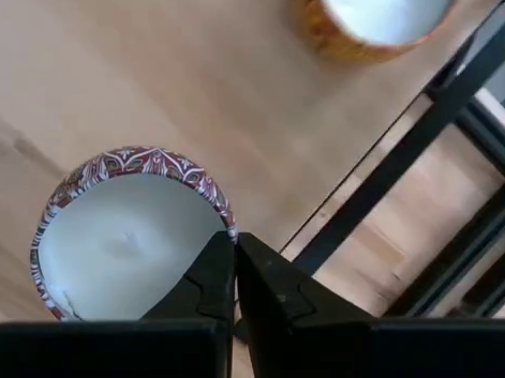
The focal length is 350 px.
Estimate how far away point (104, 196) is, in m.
0.106
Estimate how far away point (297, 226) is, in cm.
17.2
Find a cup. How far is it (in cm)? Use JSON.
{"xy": [136, 211], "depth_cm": 10.8}
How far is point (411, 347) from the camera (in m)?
0.035
